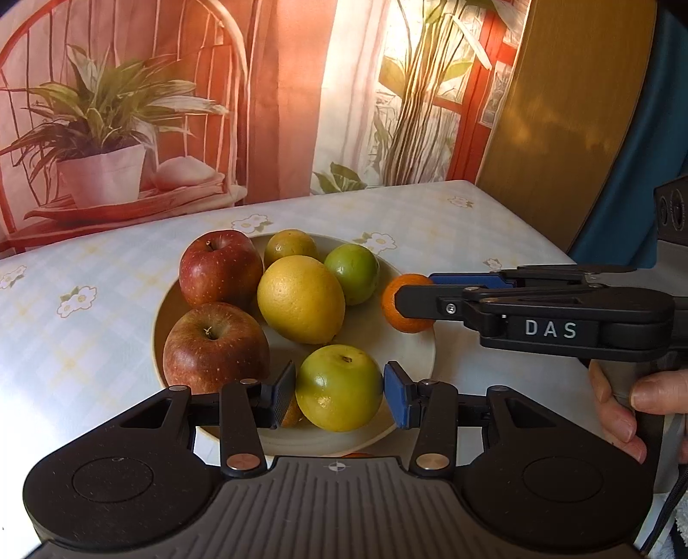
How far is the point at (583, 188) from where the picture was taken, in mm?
approx. 563 millimeters
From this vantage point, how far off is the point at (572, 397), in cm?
approx. 22.0 centimeters
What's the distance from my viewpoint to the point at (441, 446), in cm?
approx. 6.4 centimeters
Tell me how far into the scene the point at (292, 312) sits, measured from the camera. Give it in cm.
approx. 19.5 centimeters
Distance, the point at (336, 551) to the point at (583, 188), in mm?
approx. 827 millimeters
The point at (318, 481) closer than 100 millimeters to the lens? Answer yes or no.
yes
